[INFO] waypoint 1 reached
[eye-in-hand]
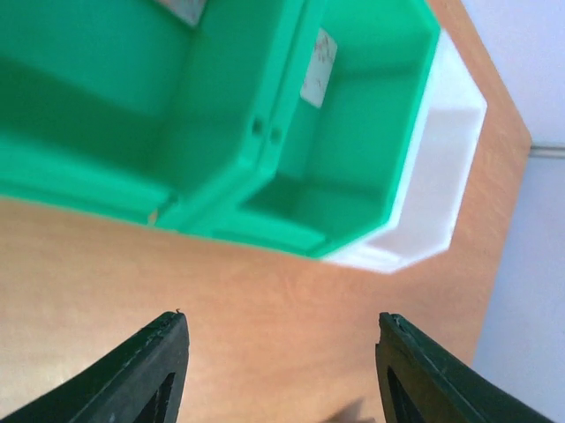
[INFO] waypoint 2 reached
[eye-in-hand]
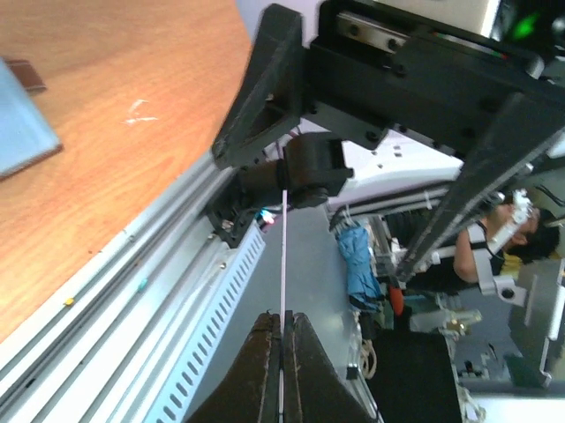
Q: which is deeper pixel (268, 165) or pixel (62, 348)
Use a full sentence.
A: Between pixel (268, 165) and pixel (62, 348), the more distant from the lens is pixel (268, 165).
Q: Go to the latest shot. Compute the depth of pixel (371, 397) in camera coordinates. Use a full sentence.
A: Pixel (371, 397) sits 29.0 in from the camera.
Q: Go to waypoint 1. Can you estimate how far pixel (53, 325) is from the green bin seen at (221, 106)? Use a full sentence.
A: Pixel (53, 325) lies at a distance from the green bin seen at (221, 106) of about 5.5 in.
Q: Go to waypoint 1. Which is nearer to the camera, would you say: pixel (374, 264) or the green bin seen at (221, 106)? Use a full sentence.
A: Of pixel (374, 264) and the green bin seen at (221, 106), the shallower in depth is the green bin seen at (221, 106).
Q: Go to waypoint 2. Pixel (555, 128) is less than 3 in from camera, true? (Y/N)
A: N
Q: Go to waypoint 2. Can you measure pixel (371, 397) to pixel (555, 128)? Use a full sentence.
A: The distance from pixel (371, 397) to pixel (555, 128) is 30.1 in.
